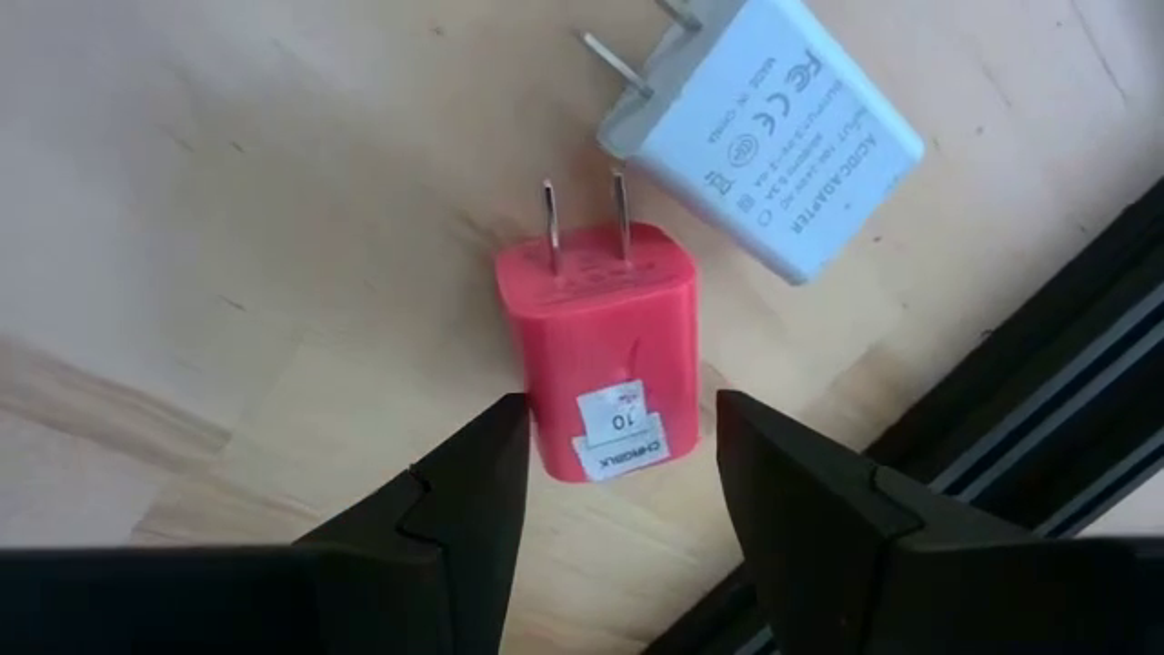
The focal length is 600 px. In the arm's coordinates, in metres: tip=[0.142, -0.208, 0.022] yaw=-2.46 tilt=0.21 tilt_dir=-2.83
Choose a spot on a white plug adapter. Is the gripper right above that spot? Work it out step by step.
White plug adapter: pixel (764, 126)
Where the gripper would land: (632, 419)
Gap right in the picture: about 0.023 m
Gap up in the picture: about 0.051 m
Picture right, in the arm's axes = (cos(yaw), sin(yaw)) = (cos(-2.46), sin(-2.46)) = (-0.777, -0.630)
Picture up, in the arm's axes = (-sin(yaw), cos(yaw)) = (0.630, -0.777)
Move = gap right * picture right + gap up * picture up = 0.023 * (-0.777, -0.630) + 0.051 * (0.630, -0.777) = (0.014, -0.054) m
Target = tip + move = (0.142, -0.208) + (0.014, -0.054) = (0.156, -0.262) m
Distance to move = sqrt(0.014^2 + (-0.054)^2) = 0.056 m
Lined up (within 0.02 m)? 0.056 >= 0.02, so no
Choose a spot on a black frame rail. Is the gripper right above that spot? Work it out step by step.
Black frame rail: pixel (1019, 419)
Where the gripper would land: (632, 419)
Gap right in the picture: about 0.113 m
Gap up in the picture: about -0.026 m
Picture right, in the arm's axes = (cos(yaw), sin(yaw)) = (cos(-2.46), sin(-2.46)) = (-0.777, -0.630)
Picture up, in the arm's axes = (-sin(yaw), cos(yaw)) = (0.630, -0.777)
Move = gap right * picture right + gap up * picture up = 0.113 * (-0.777, -0.630) + (-0.026) * (0.630, -0.777) = (-0.104, -0.051) m
Target = tip + move = (0.142, -0.208) + (-0.104, -0.051) = (0.038, -0.259) m
Distance to move = sqrt((-0.104)^2 + (-0.051)^2) = 0.116 m
Lined up (within 0.02 m)? 0.116 >= 0.02, so no
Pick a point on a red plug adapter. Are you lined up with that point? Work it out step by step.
Red plug adapter: pixel (601, 328)
Where the gripper would land: (632, 419)
Gap right in the picture: about -0.007 m
Gap up in the picture: about 0.018 m
Picture right, in the arm's axes = (cos(yaw), sin(yaw)) = (cos(-2.46), sin(-2.46)) = (-0.777, -0.630)
Picture up, in the arm's axes = (-sin(yaw), cos(yaw)) = (0.630, -0.777)
Move = gap right * picture right + gap up * picture up = -0.007 * (-0.777, -0.630) + 0.018 * (0.630, -0.777) = (0.017, -0.010) m
Target = tip + move = (0.142, -0.208) + (0.017, -0.010) = (0.159, -0.218) m
Distance to move = sqrt(0.017^2 + (-0.010)^2) = 0.01972 m
Lined up (within 0.02 m)? 0.01972 < 0.02, so yes
